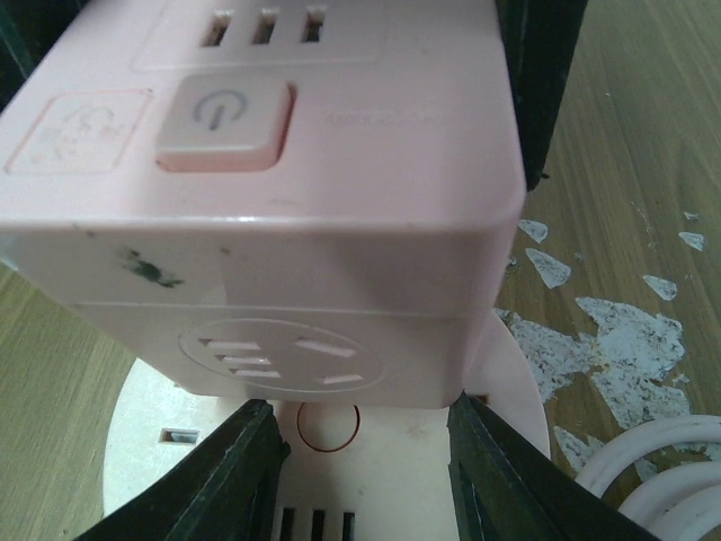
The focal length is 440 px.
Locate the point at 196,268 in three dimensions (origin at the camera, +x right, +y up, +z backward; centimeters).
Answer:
(-1.7, 0.0, -4.5)

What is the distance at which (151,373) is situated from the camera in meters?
0.106

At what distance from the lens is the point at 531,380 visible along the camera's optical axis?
0.104 meters

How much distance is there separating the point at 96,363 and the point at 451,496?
0.371 ft

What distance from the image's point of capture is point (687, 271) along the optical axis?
0.154 metres

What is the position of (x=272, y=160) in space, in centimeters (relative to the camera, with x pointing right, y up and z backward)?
(-0.9, 1.1, -4.2)

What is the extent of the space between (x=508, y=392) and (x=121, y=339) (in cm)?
8.2

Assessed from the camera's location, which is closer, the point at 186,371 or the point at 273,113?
the point at 273,113

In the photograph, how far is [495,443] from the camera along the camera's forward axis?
7.5 centimetres

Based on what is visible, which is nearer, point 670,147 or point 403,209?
point 403,209

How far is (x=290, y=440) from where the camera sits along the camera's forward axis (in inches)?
3.87

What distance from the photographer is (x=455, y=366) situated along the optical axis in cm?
6.5

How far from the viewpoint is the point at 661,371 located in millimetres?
135

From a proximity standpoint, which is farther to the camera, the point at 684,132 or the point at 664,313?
the point at 684,132

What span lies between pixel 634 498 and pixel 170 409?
117 mm

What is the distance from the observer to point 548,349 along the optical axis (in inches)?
5.48

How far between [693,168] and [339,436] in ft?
0.595

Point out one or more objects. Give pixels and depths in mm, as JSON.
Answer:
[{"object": "cube", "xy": [282, 225], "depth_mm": 39}]
